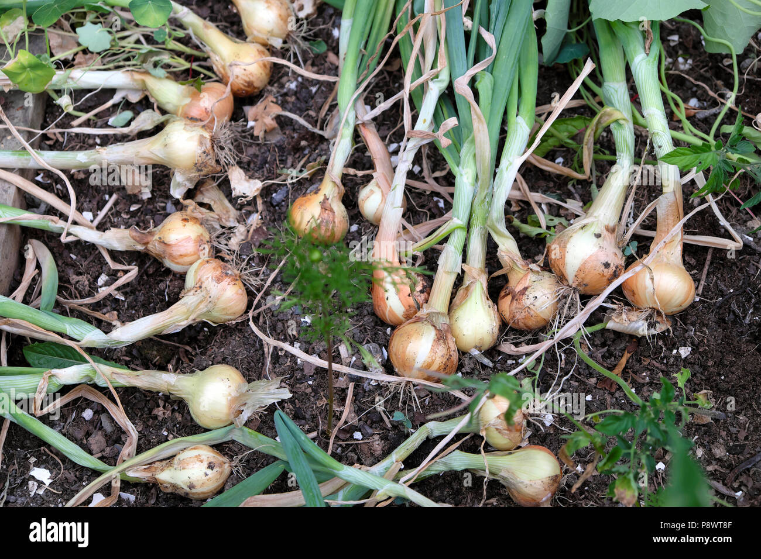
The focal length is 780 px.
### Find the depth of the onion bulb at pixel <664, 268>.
The onion bulb at pixel <664, 268> sits about 72.5 centimetres away.

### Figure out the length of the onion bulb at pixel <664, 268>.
11.0 centimetres end to end.

